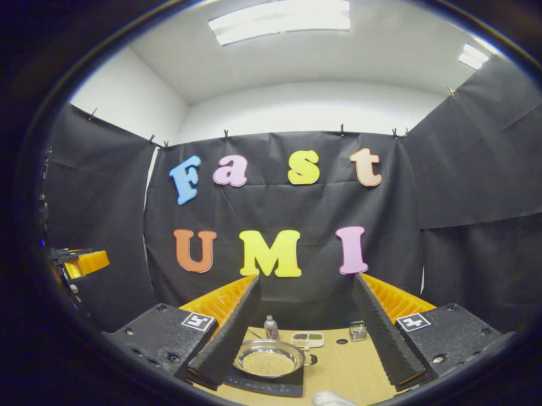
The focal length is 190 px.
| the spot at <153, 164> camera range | 1.351 metres |
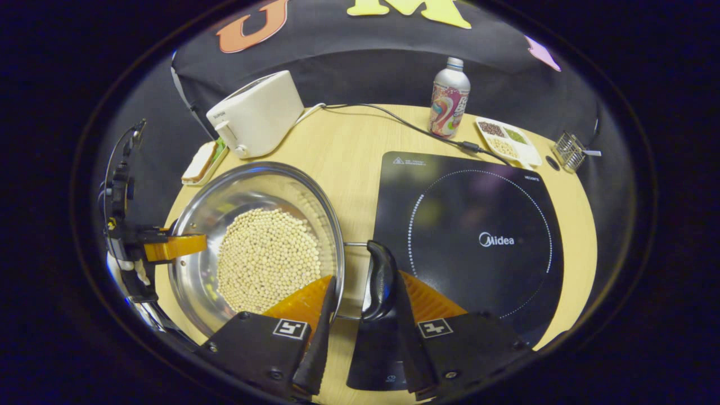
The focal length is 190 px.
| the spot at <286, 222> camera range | 0.221 metres |
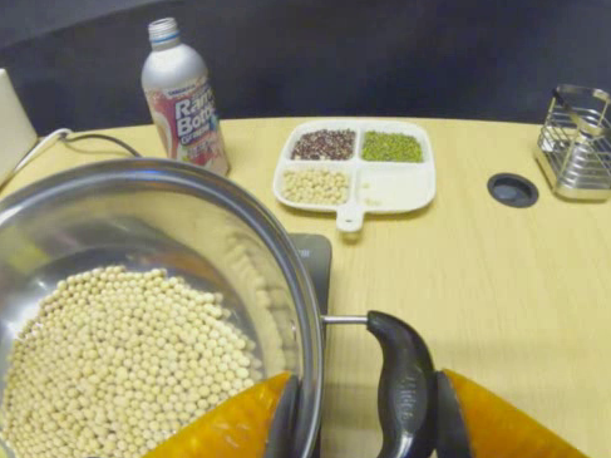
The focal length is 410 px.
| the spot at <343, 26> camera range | 0.467 metres |
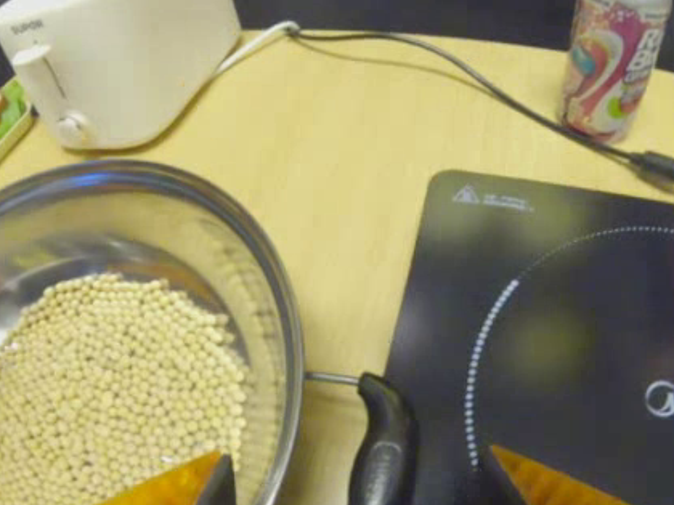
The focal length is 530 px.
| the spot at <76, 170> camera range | 0.240 metres |
